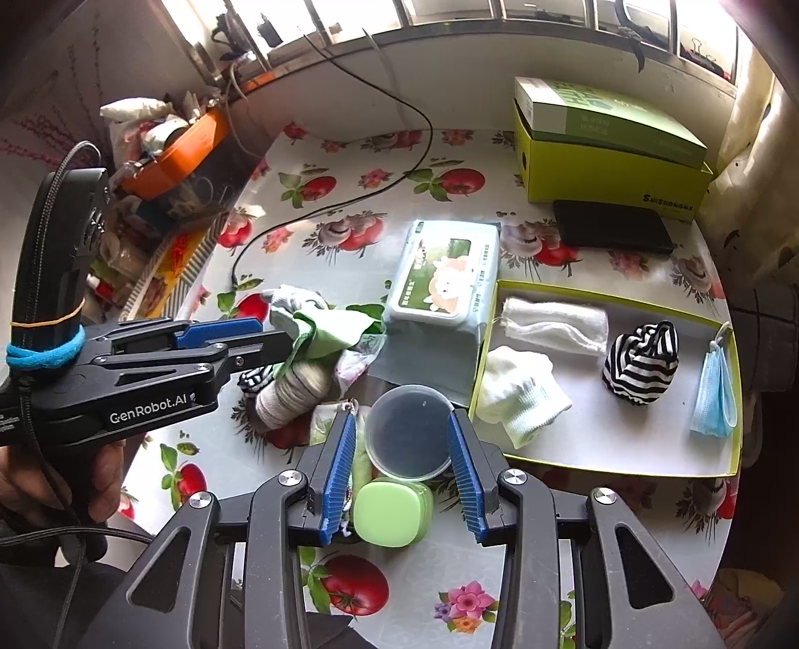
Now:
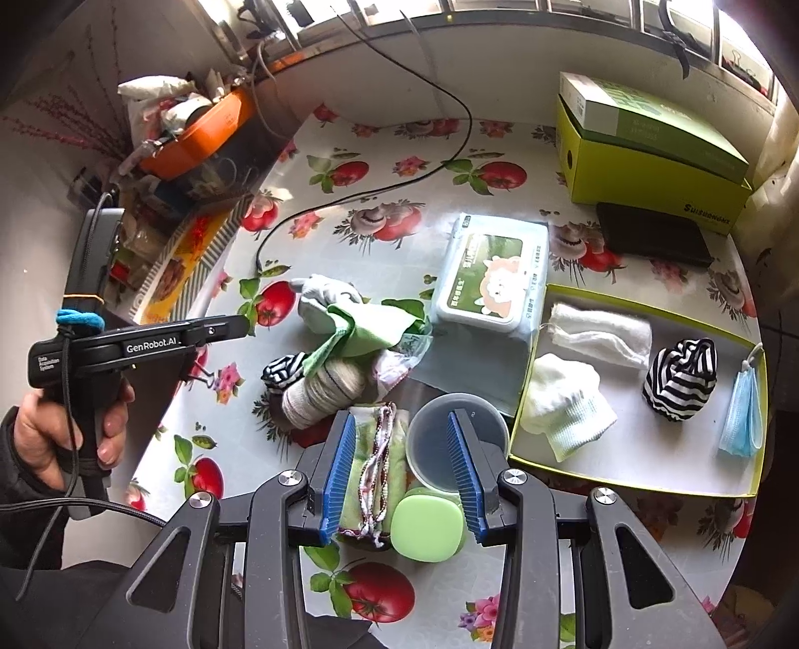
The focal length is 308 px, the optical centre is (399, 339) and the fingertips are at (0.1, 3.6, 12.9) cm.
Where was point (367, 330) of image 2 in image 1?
[327, 332]
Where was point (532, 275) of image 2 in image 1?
[479, 272]
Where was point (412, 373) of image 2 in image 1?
[371, 370]
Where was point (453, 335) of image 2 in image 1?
[406, 333]
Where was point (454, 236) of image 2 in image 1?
[408, 242]
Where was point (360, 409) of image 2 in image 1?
[326, 406]
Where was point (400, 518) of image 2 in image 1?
[361, 505]
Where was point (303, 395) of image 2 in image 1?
[273, 396]
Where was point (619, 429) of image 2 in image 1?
[578, 414]
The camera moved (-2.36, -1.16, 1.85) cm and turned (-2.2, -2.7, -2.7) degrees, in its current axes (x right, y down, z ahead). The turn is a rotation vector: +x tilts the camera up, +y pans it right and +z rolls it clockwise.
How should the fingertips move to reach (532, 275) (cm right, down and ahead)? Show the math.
Same point in image 1: (479, 272)
Lens distortion: too large to triangulate
Depth by eye ~ 22.3 cm
Right of the camera ~ 10.5 cm
Down from the camera ~ -5.0 cm
Offset = (right, down, depth) - fingertips = (10.5, -5.0, 22.3) - (0.1, 3.6, 12.9) = (10.4, -8.6, 9.4) cm
If I closed now, would that point be between the fingertips? no
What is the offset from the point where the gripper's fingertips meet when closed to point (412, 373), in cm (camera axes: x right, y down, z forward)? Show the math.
Same point in image 1: (371, 370)
Lens distortion: small
Corrected for the turn = (371, 370) rotated by (2.2, 2.7, 2.7) degrees = (385, 357)
Shift in x = 385 - 412 = -27 px
Pixels from centre = 385 - 399 = -14 px
Depth = (focal length * move right - pixels from centre * move ahead) / shift = (308 * (-2.36) - (-14) * 1.85) / (-27) = (-726.88 - (-25.9)) / (-27) = -700.98 / (-27) = 26.0 cm
Right of the camera = (x - centre x) * depth / focal length = (412 - 399) * 26.0 / 308 = 1.1 cm
Down from the camera = (y - centre y) * depth / focal length = (373 - 339) * 26.0 / 308 = 2.9 cm
Offset = (right, down, depth) - fingertips = (1.1, 2.9, 26.0) - (0.1, 3.6, 12.9) = (1.0, -0.7, 13.1) cm
If I closed now, would that point be between the fingertips? no
